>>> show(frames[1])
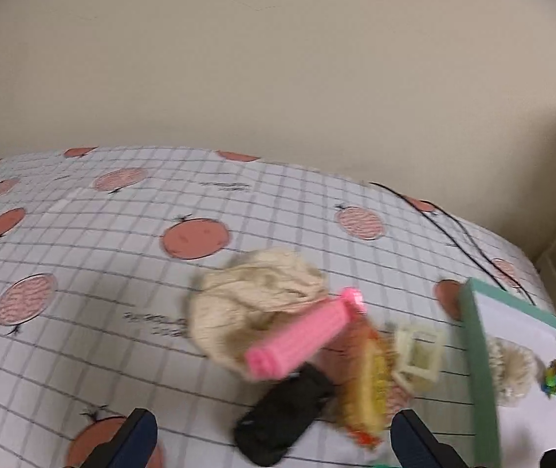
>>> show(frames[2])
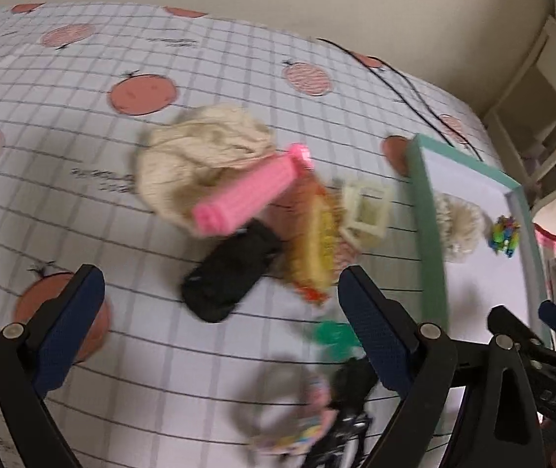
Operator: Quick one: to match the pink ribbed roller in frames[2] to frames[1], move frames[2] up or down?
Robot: Down.
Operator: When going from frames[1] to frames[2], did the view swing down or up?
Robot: Down.
